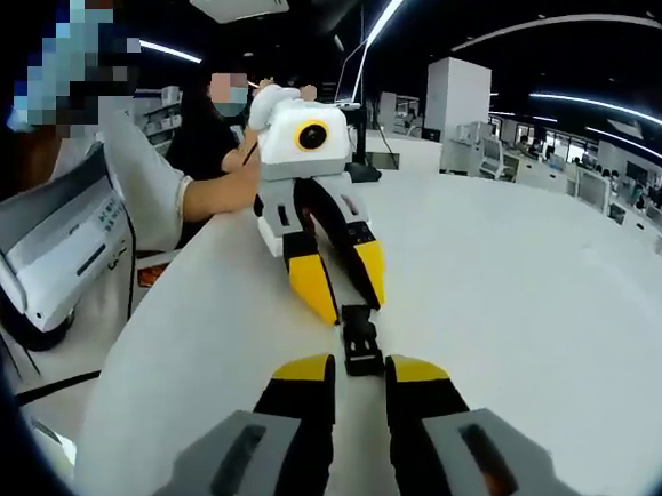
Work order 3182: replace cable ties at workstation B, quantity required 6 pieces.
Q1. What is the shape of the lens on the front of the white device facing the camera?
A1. The lens is round.

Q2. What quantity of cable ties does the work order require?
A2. 6 pieces

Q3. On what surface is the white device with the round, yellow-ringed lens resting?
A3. It is resting on a white table.

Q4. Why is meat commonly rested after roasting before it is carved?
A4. Resting allows the meat to retain more of its juices when it is carved.

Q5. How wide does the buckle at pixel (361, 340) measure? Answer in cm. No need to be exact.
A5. approximately 2 cm

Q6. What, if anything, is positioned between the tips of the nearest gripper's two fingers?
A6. A black plastic buckle is positioned between the tips of the fingers.

